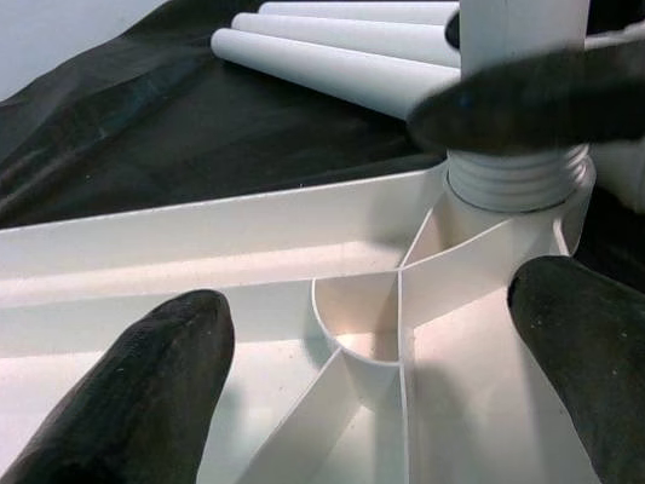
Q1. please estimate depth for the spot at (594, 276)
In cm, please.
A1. Around 8.5 centimeters.

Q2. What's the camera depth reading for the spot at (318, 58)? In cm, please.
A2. The spot at (318, 58) sits about 30.5 centimeters away.

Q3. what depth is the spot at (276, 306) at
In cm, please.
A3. Depth: 17.3 centimeters.

